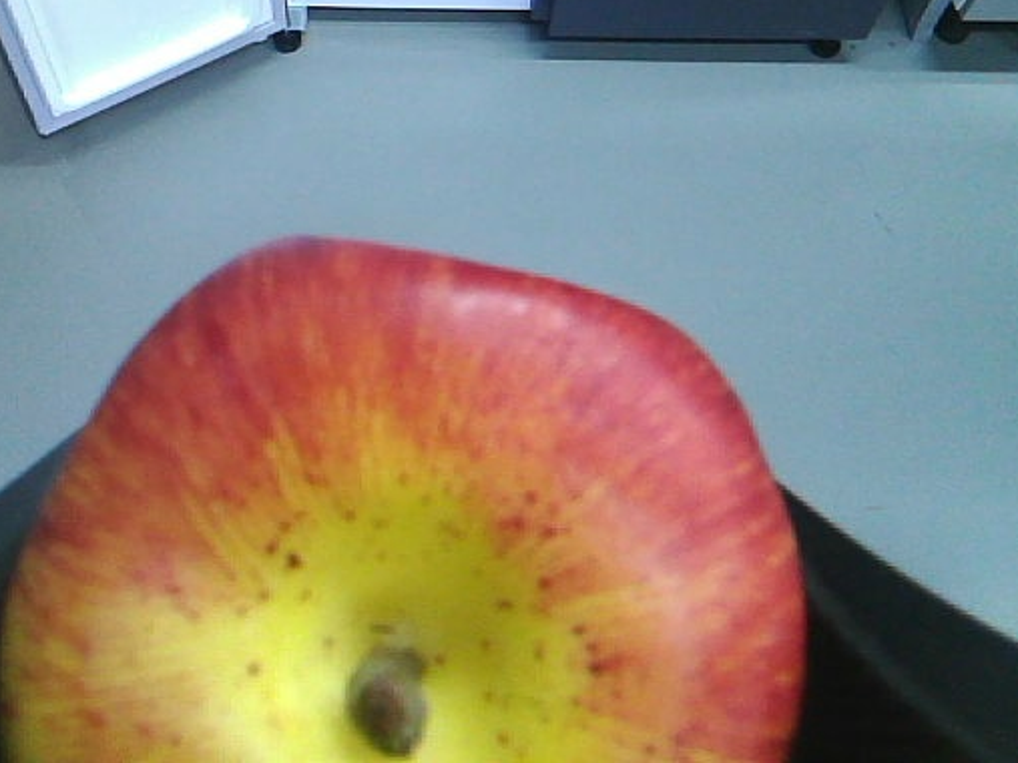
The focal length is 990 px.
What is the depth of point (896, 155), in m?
1.400
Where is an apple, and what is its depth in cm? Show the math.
Pixel: (426, 506)
Edges: (47, 500), (782, 500)
Size in pixels = 782 - 47 = 735 px
Physical size ≈ 6.4 cm
Depth = focal length * physical size / size in pixels = 990 * 6.4 / 735 = 8.6 cm
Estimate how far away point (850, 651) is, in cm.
7.8
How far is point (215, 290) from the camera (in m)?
0.094
